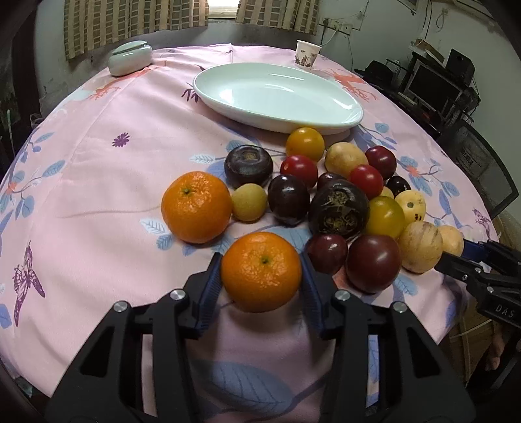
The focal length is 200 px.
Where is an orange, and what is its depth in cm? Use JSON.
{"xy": [196, 204], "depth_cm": 10.8}
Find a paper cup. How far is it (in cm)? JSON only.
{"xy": [306, 53], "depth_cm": 42.4}
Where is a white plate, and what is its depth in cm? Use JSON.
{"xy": [272, 97], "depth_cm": 27.6}
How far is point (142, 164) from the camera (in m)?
0.168
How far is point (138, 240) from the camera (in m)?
0.123
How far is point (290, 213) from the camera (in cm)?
13.2
